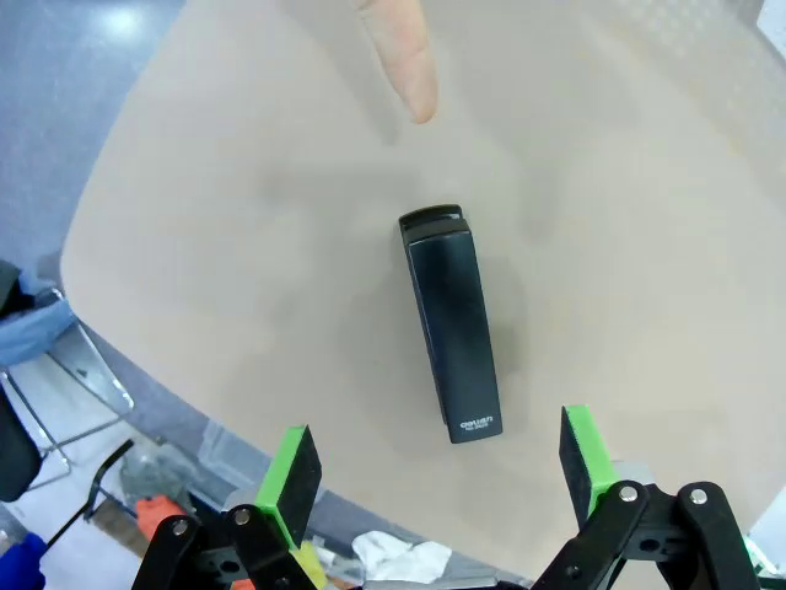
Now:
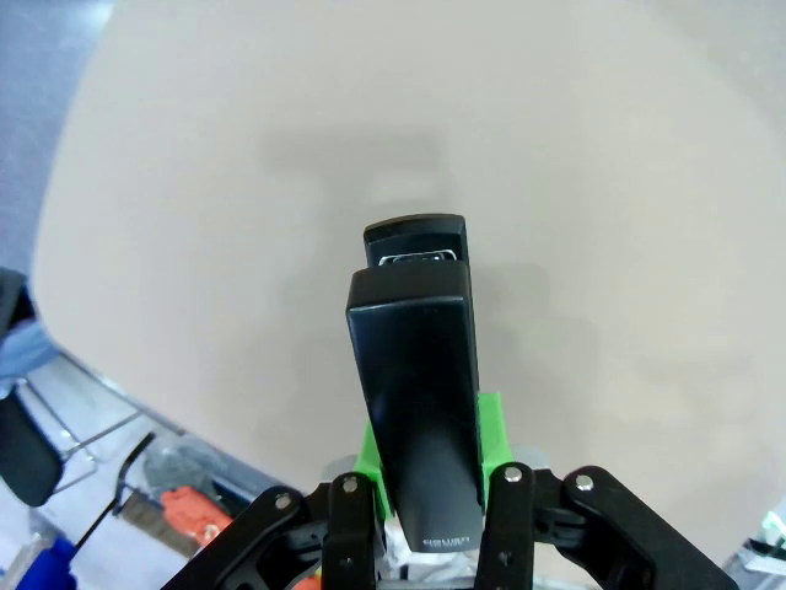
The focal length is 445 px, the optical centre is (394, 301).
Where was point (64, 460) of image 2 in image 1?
[42, 457]
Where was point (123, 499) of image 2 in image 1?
[96, 504]
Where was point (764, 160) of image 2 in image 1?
[744, 195]
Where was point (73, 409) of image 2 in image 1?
[52, 409]
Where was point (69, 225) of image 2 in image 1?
[110, 204]
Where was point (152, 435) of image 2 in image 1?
[131, 442]
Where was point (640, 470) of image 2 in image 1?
hidden
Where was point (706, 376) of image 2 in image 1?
[687, 387]
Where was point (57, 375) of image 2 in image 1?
[39, 373]
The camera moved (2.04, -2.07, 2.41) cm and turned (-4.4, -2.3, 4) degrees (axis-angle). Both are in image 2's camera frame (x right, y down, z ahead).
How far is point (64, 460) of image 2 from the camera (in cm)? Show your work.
Same point in image 1: (42, 457)
Lens distortion: too large to triangulate
Estimated depth ≈ 99.7 cm
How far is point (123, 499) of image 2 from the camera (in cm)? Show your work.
Same point in image 1: (96, 504)
Lens distortion: too large to triangulate
Estimated depth ≈ 132.8 cm
